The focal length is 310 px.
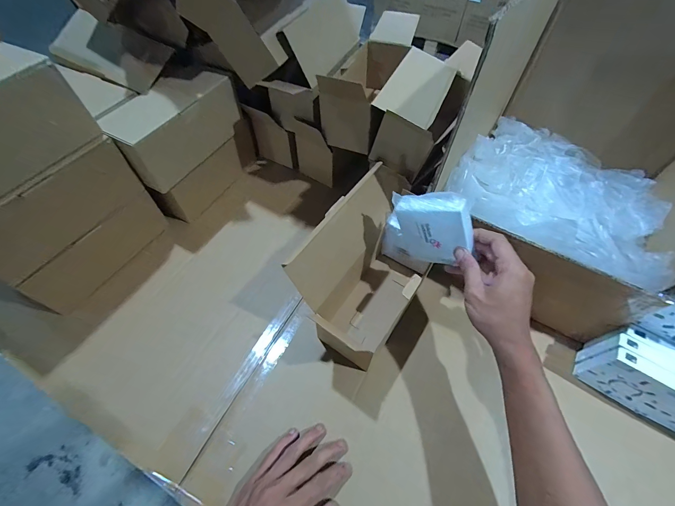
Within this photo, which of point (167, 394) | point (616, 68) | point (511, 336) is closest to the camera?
point (511, 336)

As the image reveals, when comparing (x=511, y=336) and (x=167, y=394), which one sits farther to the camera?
(x=167, y=394)

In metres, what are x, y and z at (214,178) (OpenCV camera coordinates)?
(-0.242, -0.147, 0.600)

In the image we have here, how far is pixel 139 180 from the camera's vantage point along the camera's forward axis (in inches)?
19.09

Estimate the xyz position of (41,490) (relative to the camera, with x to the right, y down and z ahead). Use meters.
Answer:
(-0.897, 0.717, 0.936)

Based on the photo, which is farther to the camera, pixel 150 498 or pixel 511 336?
pixel 150 498

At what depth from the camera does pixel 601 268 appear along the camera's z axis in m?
0.369

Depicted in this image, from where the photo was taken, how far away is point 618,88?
0.477 metres

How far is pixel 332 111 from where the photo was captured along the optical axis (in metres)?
0.500

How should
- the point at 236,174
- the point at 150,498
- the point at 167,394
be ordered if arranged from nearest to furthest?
the point at 167,394, the point at 236,174, the point at 150,498

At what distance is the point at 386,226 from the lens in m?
0.487

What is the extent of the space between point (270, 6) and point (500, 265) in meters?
0.502

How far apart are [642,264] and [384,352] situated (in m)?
0.335

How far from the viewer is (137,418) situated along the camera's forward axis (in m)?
0.403

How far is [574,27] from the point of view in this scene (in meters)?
0.447

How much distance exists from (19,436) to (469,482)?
53.03 inches

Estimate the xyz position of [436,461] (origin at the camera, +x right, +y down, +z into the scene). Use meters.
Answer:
(0.123, 0.259, 0.384)

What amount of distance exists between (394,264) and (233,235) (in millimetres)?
297

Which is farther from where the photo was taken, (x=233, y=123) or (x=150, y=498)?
(x=150, y=498)

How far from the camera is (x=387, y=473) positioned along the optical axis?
0.384 metres

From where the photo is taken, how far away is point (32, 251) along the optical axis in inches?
15.53

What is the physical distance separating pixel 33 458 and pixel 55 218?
1.063 m

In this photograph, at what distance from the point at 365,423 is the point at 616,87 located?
63.6cm
